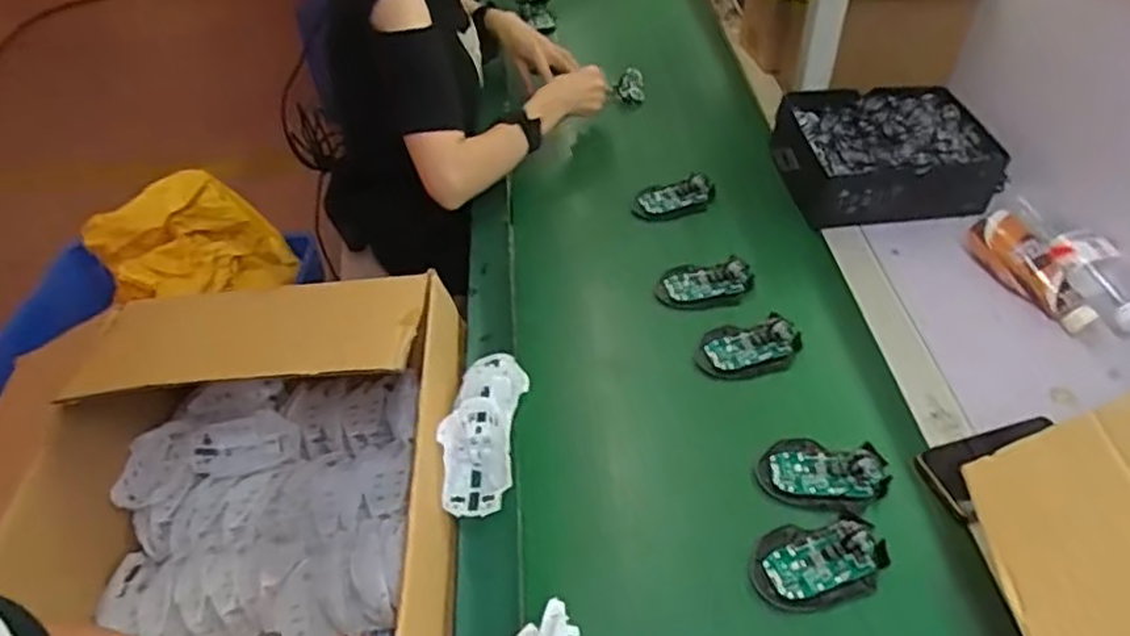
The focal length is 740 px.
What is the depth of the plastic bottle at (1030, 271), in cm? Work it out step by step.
Endpoints: (977, 219), (1095, 322)
True size ≈ 17.7 cm
Size in pixels = √((1095 - 977)² + (322 - 219)²) = 157 px
Depth = focal length · true size / size in pixels = 740 · 17.7 / 157 = 83.4 cm
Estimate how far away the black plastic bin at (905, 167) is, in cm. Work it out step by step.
Endpoints: (775, 167), (1007, 151)
True size ≈ 30.7 cm
Size in pixels = √((1007 - 775)² + (167 - 151)²) = 233 px
Depth = focal length · true size / size in pixels = 740 · 30.7 / 233 = 97.5 cm
